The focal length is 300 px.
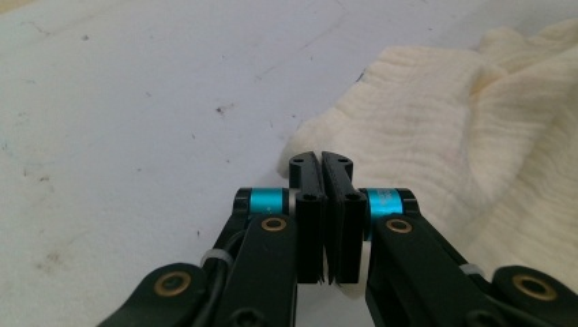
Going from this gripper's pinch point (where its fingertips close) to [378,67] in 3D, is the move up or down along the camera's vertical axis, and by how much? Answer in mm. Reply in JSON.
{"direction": "up", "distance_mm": 71}

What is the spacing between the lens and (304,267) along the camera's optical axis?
8.0 centimetres

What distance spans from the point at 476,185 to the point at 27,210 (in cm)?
23.6

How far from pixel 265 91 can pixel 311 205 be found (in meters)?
0.15

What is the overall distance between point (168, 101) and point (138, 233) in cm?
9.8

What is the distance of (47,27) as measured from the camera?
0.26 m

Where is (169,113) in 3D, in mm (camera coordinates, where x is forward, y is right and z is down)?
(205, -82, -34)

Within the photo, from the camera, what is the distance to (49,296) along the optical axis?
14.0 cm

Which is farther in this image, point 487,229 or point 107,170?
point 107,170

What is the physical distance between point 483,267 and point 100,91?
264 mm

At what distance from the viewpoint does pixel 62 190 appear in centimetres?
17.2

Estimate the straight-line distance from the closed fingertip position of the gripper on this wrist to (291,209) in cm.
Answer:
3.0

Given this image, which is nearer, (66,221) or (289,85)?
(66,221)

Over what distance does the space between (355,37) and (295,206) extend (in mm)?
216

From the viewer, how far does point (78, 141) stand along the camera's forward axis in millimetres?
192

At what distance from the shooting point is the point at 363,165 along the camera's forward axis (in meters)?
0.15

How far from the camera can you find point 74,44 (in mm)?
250

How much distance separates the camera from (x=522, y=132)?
0.16 meters

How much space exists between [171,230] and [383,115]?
134 mm

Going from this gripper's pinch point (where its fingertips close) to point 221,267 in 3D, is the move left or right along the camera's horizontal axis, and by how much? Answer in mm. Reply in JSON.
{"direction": "left", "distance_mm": 25}

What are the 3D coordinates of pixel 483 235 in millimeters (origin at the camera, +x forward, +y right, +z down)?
(152, 102, 38)

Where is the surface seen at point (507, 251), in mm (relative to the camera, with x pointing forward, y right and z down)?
(149, 112, 45)

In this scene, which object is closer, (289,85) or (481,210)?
(481,210)

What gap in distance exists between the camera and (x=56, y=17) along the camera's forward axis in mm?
274

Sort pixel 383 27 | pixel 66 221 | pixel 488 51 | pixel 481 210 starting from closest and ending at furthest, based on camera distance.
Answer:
pixel 481 210, pixel 66 221, pixel 488 51, pixel 383 27

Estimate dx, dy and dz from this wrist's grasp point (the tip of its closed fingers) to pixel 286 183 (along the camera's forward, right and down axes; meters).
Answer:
(0.060, -0.011, 0.005)

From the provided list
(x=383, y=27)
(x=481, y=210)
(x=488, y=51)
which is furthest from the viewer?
(x=383, y=27)
